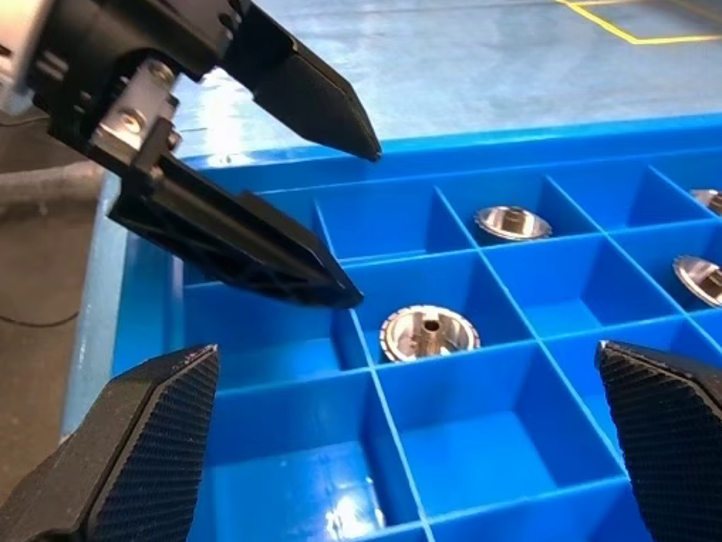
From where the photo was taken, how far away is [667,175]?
0.921ft

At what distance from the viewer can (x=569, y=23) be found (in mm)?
640

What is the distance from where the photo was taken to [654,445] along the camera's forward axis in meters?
0.084

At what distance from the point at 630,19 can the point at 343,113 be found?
1.939 feet

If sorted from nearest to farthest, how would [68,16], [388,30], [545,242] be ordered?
1. [68,16]
2. [545,242]
3. [388,30]

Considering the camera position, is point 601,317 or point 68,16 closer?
point 68,16

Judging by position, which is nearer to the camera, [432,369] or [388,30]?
[432,369]

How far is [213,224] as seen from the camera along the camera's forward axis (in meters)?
0.162

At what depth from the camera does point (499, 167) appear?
25.8 cm

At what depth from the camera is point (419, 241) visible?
26.6cm

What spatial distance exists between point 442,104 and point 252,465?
34.7 centimetres

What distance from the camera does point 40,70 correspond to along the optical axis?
5.42 inches

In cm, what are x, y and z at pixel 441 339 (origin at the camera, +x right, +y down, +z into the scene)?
(3.1, 2.6, 21.4)

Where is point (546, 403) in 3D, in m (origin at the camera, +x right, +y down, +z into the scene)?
(0.061, 0.044, 0.185)

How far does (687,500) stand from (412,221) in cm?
19.3

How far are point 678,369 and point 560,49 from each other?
557mm

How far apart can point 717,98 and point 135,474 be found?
540 mm

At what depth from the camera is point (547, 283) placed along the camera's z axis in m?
0.238

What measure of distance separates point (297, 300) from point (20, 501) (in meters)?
0.133

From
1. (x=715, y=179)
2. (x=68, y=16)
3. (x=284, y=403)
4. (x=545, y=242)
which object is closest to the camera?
(x=68, y=16)

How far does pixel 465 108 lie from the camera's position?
446mm

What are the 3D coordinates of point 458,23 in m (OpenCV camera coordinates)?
(0.109, -0.276, 0.639)

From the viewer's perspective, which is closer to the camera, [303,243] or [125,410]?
[125,410]
